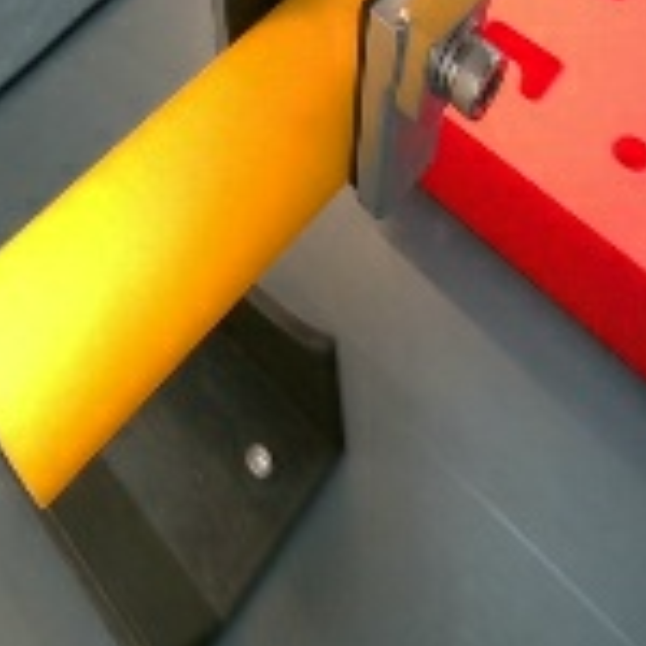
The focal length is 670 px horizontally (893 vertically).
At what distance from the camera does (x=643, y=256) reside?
0.275m

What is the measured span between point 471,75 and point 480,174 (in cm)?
21.1

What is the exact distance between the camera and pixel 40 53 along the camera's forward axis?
42.1cm

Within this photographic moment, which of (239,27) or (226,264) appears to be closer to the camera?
(226,264)

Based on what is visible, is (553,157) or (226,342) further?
(226,342)

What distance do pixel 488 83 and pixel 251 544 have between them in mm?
206

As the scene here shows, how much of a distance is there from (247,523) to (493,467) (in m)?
0.107

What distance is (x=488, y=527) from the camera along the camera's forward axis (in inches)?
11.40

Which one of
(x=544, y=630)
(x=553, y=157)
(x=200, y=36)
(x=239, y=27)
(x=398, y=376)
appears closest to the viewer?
(x=239, y=27)

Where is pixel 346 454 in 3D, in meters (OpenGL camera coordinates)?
(0.010, -0.043, -0.306)

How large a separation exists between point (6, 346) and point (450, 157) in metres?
0.250

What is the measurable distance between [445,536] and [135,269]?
0.199 m

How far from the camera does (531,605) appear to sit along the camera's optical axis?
27.6cm

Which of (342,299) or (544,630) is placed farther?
(342,299)

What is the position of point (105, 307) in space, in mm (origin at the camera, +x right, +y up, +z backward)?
(-40, 2, -123)

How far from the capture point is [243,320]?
291 millimetres

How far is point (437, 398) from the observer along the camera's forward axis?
1.027 ft

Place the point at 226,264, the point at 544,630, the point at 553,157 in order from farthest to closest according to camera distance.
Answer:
the point at 553,157 > the point at 544,630 > the point at 226,264

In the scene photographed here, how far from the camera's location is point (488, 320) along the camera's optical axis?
32.7 cm

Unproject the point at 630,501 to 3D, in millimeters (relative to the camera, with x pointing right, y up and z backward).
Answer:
(127, -55, -289)

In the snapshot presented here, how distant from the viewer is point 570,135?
0.990 ft

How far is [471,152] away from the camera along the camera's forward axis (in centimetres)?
31.3

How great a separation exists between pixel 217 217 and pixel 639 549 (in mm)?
226
